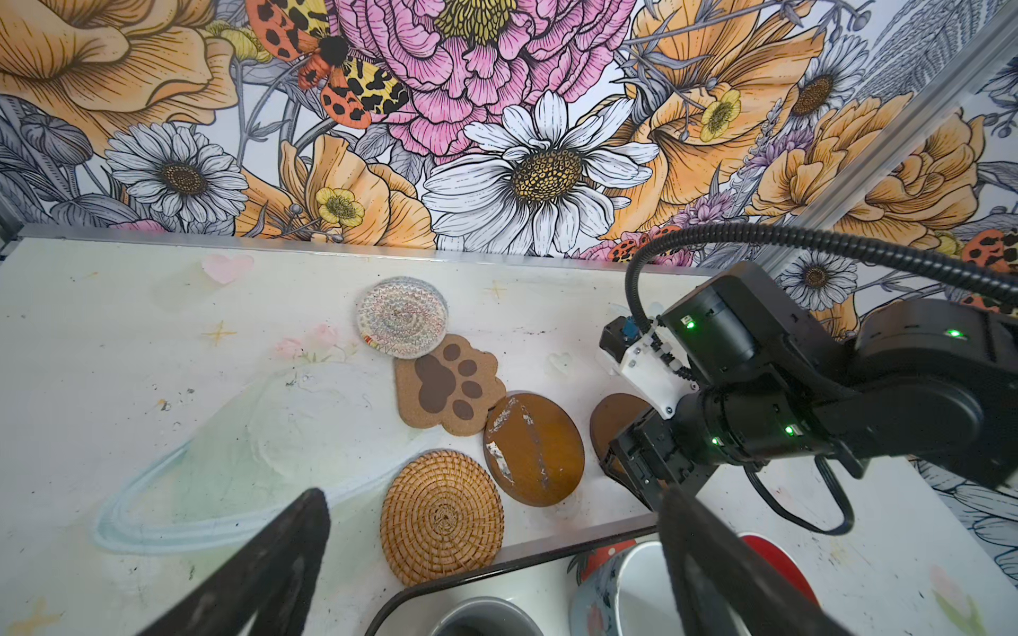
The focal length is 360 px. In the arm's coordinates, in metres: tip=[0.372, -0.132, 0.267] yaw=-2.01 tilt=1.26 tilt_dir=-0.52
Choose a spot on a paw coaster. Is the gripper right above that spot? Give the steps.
Paw coaster: at (450, 387)
Spot straight below the gripper: (406, 626)
Offset right in the picture ≈ 0.016 m
Offset up in the picture ≈ 0.192 m
Picture right, in the arm's axes = (cos(yaw), sin(yaw)) = (cos(-2.01), sin(-2.01)) = (-0.425, -0.905)
Picture up, in the arm's axes = (-sin(yaw), cos(yaw)) = (0.905, -0.425)
Move = offset right · picture right + offset up · picture up = 0.016 · (-0.425, -0.905) + 0.192 · (0.905, -0.425) = (0.167, -0.096) m
Target = tip + move = (0.372, -0.132) + (0.167, -0.096) = (0.539, -0.228) m
Length of the move = √(0.167² + (-0.096)²) = 0.193 m
Lined up (within 0.02 m)? 0.193 ≥ 0.02, so no
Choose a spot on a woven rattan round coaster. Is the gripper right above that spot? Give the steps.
Woven rattan round coaster: at (443, 522)
Spot straight below the gripper: (406, 626)
Offset right in the picture ≈ 0.021 m
Offset up in the picture ≈ 0.066 m
Picture right, in the arm's axes = (cos(yaw), sin(yaw)) = (cos(-2.01), sin(-2.01)) = (-0.425, -0.905)
Picture up, in the arm's axes = (-sin(yaw), cos(yaw)) = (0.905, -0.425)
Move = offset right · picture right + offset up · picture up = 0.021 · (-0.425, -0.905) + 0.066 · (0.905, -0.425) = (0.051, -0.047) m
Target = tip + move = (0.372, -0.132) + (0.051, -0.047) = (0.423, -0.179) m
Length of the move = √(0.051² + (-0.047)²) = 0.069 m
Lined up (within 0.02 m)? 0.069 ≥ 0.02, so no
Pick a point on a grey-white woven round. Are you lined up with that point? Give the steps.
Grey-white woven round: at (401, 310)
Spot straight below the gripper: (406, 626)
Offset right in the picture ≈ -0.054 m
Offset up in the picture ≈ 0.276 m
Picture right, in the arm's axes = (cos(yaw), sin(yaw)) = (cos(-2.01), sin(-2.01)) = (-0.425, -0.905)
Picture up, in the arm's axes = (-sin(yaw), cos(yaw)) = (0.905, -0.425)
Move = offset right · picture right + offset up · picture up = -0.054 · (-0.425, -0.905) + 0.276 · (0.905, -0.425) = (0.273, -0.068) m
Target = tip + move = (0.372, -0.132) + (0.273, -0.068) = (0.645, -0.200) m
Length of the move = √(0.273² + (-0.068)²) = 0.281 m
Lined up (within 0.02 m)? 0.281 ≥ 0.02, so no
